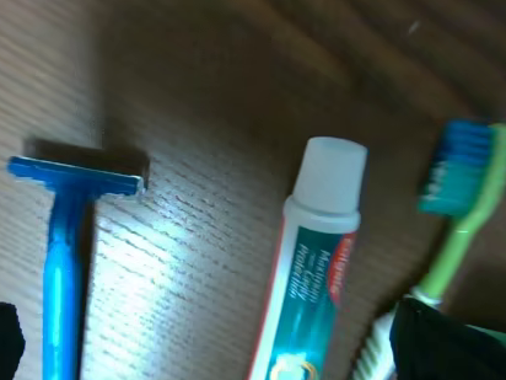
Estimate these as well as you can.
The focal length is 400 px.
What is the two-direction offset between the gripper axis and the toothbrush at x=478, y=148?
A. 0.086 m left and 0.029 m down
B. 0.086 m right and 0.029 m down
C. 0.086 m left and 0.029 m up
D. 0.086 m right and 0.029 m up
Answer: D.
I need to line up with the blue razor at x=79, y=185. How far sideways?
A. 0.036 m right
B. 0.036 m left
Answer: B.
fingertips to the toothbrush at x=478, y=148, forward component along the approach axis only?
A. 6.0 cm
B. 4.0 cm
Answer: B.
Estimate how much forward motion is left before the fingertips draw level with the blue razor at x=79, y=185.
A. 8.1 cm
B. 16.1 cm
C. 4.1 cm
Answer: C.
